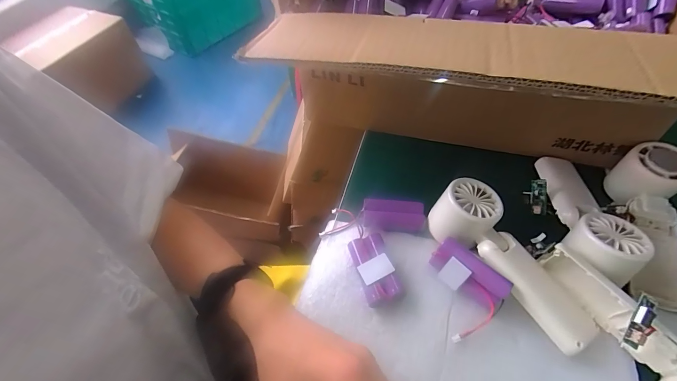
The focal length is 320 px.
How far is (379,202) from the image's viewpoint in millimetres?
352

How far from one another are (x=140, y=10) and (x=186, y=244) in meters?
2.027

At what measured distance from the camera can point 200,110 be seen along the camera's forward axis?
1944 mm

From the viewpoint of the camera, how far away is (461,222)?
29.6 cm

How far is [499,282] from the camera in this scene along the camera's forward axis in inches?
10.66

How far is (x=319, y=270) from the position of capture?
1.057ft

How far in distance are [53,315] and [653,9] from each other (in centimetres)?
62.0

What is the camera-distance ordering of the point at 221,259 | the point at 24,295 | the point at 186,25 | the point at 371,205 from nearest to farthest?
the point at 24,295
the point at 221,259
the point at 371,205
the point at 186,25

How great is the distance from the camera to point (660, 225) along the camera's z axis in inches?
12.38

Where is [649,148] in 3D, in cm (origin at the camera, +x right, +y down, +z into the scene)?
(32.7, -4.4, 33.5)

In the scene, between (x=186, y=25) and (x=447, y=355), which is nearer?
(x=447, y=355)

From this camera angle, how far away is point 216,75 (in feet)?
6.077

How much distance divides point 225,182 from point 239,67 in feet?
3.265

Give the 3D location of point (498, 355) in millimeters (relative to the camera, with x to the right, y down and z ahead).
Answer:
(132, 137, 263)

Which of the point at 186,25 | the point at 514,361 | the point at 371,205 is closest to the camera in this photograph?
the point at 514,361

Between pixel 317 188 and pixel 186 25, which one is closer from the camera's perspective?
pixel 317 188

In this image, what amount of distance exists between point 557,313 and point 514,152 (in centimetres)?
20.9

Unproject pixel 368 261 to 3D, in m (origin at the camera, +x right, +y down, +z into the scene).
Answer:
(0.029, 0.068, 0.302)

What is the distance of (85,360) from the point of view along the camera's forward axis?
0.192 m

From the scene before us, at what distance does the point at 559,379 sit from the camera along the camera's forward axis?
251 mm

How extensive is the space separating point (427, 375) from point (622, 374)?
15.1cm

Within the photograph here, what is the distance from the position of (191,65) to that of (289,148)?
4.834 feet
